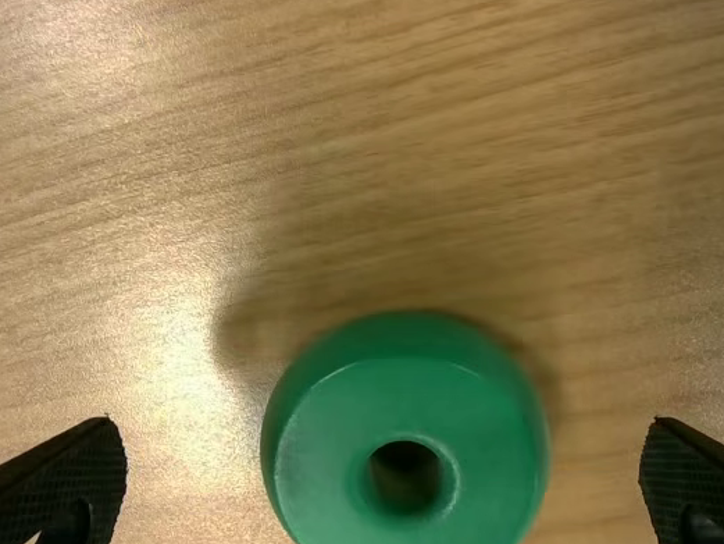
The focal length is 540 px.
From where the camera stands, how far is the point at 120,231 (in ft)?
0.39

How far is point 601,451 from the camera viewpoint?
120 millimetres

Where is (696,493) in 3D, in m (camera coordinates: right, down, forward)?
(0.049, 0.032, 0.077)

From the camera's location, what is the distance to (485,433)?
99 mm

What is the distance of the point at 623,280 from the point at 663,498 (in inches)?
1.68

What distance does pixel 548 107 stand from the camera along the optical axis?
0.10 metres

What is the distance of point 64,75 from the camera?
11.1 centimetres

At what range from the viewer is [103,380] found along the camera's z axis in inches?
4.96

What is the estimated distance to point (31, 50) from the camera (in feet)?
0.36

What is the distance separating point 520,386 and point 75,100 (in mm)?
106

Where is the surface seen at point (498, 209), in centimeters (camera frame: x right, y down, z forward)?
(2.8, -1.3, 11.0)

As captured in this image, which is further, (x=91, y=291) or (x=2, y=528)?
(x=91, y=291)

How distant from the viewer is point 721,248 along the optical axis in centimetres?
10.7

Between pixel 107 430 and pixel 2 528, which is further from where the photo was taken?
pixel 107 430

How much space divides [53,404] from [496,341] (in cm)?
10.3

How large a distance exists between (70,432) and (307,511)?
4.5cm

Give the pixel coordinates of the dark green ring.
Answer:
(321, 472)
